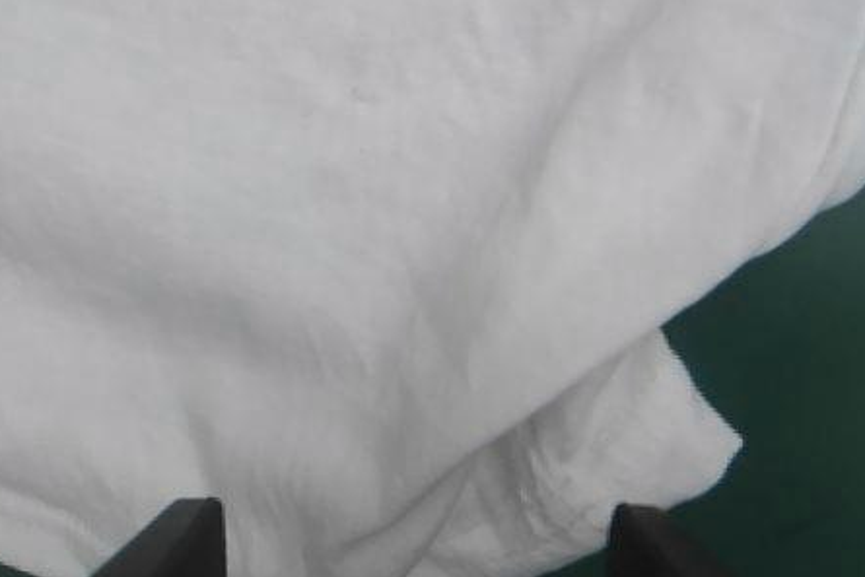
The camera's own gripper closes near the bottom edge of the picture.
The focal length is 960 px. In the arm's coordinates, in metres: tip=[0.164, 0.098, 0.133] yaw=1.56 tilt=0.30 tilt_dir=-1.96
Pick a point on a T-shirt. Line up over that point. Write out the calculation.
T-shirt: pixel (290, 228)
Spot straight below the gripper: (486, 438)
Offset right in the image ≈ -0.040 m
Offset up in the image ≈ 0.033 m
Image right, in the arm's axes = (cos(yaw), sin(yaw)) = (cos(1.56), sin(1.56)) = (0.011, 1.000)
Image up, in the arm's axes = (-sin(yaw), cos(yaw)) = (-1.000, 0.011)
Move = offset right * image right + offset up * image up = -0.040 * (0.011, 1.000) + 0.033 * (-1.000, 0.011) = (-0.033, -0.040) m
New position = tip + move = (0.164, 0.098) + (-0.033, -0.040) = (0.131, 0.058) m
Distance to move = sqrt((-0.033)^2 + (-0.040)^2) = 0.052 m
Lined up before the move (within 0.02 m)? 0.052 >= 0.02, so no
